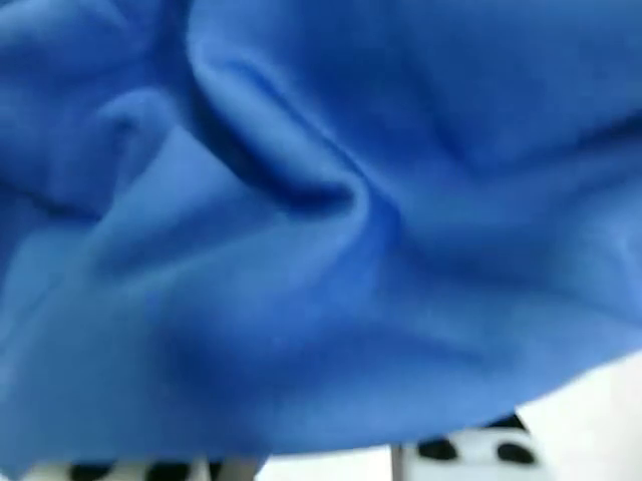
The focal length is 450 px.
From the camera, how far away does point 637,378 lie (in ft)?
0.429

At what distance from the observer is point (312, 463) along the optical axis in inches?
5.69

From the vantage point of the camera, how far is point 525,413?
13.6 centimetres

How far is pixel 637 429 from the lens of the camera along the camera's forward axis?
0.138m

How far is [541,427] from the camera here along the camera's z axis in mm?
138

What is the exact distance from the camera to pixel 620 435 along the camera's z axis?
0.139m

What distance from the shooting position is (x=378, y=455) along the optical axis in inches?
5.62
